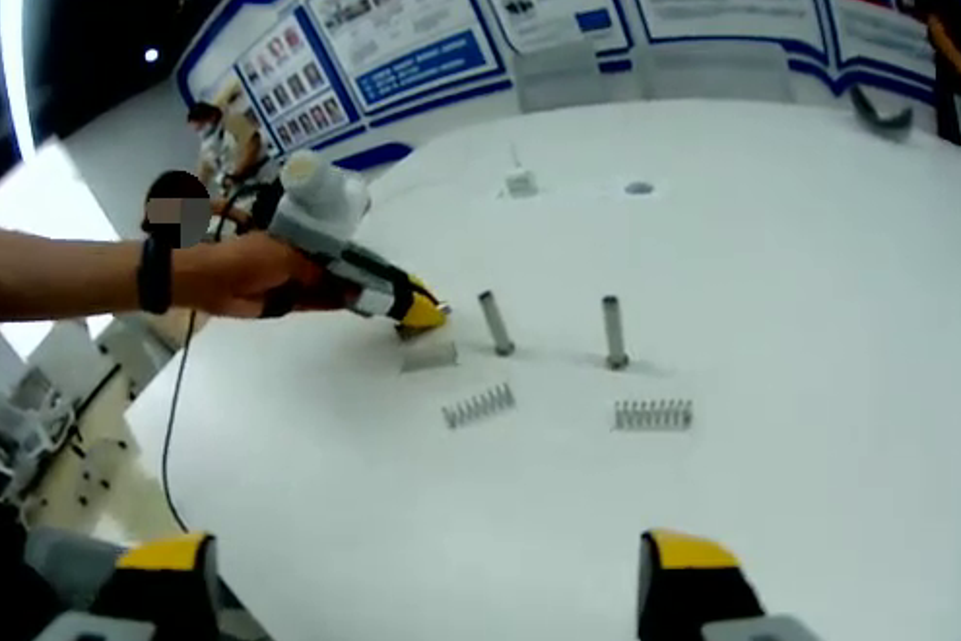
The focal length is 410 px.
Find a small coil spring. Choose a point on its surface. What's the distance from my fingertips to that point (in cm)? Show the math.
Where the fingertips would meet: at (441, 533), depth ≈ 12.5 cm
Small coil spring: at (497, 399), depth ≈ 29.1 cm
Ahead = object depth − fingertip depth = 29.1 − 12.5 = 16.6 cm
Right of the fingertips ≈ 4.5 cm
Down from the fingertips ≈ -2.4 cm
Distance = √(ahead² + right² + down²) = √(16.6² + 4.5² + (-2.4)²) = 17.4 cm
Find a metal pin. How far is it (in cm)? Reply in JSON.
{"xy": [503, 342], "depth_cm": 32.2}
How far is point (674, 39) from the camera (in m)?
1.242
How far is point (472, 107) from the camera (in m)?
2.175
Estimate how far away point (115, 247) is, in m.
0.248
